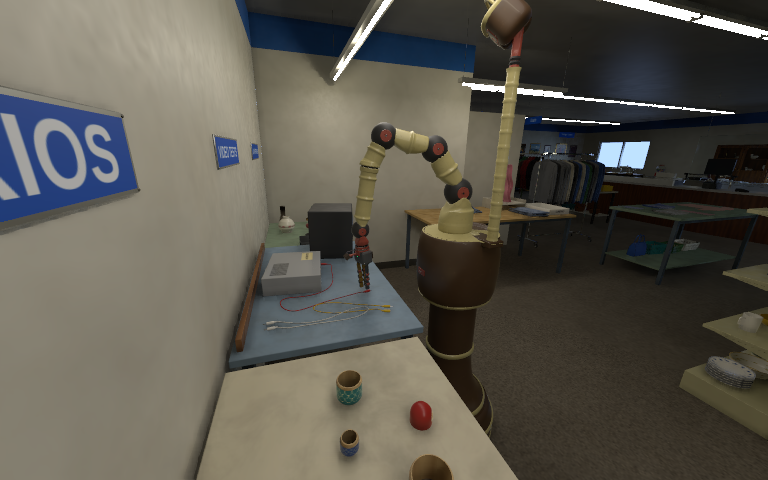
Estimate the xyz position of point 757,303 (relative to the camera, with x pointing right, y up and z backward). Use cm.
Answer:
(407.8, -69.3, -314.6)

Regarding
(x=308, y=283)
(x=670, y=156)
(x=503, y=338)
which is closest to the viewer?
(x=308, y=283)

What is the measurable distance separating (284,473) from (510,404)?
1.662m

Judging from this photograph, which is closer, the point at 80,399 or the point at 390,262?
the point at 80,399

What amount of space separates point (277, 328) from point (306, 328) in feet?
0.366

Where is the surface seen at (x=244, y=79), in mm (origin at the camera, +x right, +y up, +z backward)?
(-1013, 1165, -2091)

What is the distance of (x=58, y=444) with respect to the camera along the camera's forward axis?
30.4 cm

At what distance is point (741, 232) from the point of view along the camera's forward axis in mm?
5557

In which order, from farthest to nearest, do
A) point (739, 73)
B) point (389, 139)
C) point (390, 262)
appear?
point (739, 73)
point (390, 262)
point (389, 139)

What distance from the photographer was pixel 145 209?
20.62 inches

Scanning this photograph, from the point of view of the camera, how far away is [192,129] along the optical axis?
0.826 meters

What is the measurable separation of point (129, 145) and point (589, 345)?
10.016 feet

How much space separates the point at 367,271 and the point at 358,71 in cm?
267.0

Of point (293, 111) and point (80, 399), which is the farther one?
point (293, 111)

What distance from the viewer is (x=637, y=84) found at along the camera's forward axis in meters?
5.155

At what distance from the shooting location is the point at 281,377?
0.876 metres

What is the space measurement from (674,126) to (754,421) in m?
12.125

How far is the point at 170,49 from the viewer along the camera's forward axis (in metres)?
0.705

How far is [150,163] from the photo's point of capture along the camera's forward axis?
1.826 ft

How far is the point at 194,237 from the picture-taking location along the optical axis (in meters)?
0.772

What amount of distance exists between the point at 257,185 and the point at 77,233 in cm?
220.5

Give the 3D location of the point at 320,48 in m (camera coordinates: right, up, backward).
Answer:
(-0.652, 1.967, -2.959)

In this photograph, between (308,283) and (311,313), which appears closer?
(311,313)
